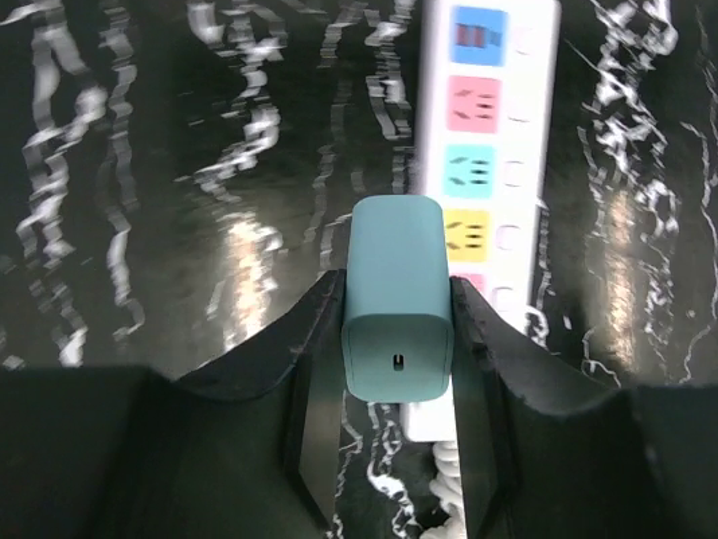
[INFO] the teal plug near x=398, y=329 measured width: 25 mm
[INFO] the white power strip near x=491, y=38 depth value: 326 mm
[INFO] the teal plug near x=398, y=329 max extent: 56 mm
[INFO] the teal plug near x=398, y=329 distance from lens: 125 mm
